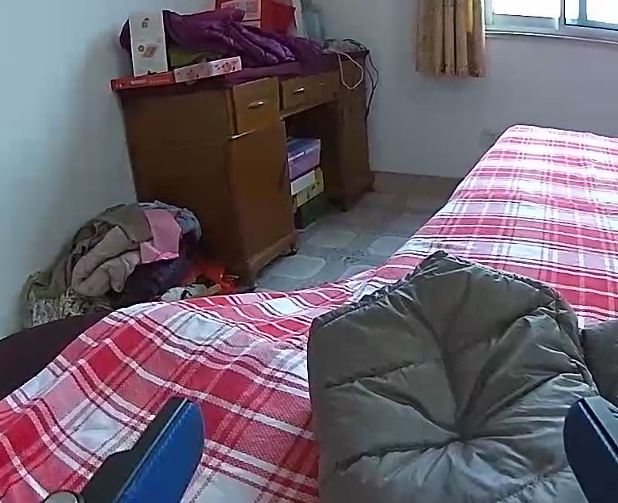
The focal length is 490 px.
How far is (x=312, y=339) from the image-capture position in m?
0.363

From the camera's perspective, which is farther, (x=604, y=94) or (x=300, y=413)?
(x=604, y=94)

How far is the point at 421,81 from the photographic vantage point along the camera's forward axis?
7.612 ft

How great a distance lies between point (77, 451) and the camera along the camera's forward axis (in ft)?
1.244

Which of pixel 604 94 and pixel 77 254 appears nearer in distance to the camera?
pixel 77 254

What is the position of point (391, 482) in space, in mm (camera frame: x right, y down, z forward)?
(42, 127, 244)

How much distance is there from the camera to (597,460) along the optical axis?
0.263ft

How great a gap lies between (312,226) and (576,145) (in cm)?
130.0

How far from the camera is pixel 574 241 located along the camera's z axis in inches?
25.73

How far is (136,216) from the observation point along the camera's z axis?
165.4 centimetres

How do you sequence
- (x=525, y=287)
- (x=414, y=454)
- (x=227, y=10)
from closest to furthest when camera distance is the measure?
(x=414, y=454), (x=525, y=287), (x=227, y=10)

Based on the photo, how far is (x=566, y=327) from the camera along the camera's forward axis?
327mm

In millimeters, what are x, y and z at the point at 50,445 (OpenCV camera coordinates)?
(-251, 176, 388)

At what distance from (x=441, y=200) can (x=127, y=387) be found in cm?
220.7

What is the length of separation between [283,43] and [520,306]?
1707 mm

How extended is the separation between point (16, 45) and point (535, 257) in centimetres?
165.3

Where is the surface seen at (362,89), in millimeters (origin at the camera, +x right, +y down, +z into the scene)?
(257, -826, 2379)

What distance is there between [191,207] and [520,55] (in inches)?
64.26

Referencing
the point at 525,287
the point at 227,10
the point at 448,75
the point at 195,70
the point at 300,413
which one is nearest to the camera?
the point at 525,287

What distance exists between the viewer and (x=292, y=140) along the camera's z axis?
2158 millimetres

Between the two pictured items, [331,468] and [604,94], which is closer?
[331,468]

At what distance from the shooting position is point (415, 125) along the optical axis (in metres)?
2.434

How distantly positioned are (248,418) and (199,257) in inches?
57.34
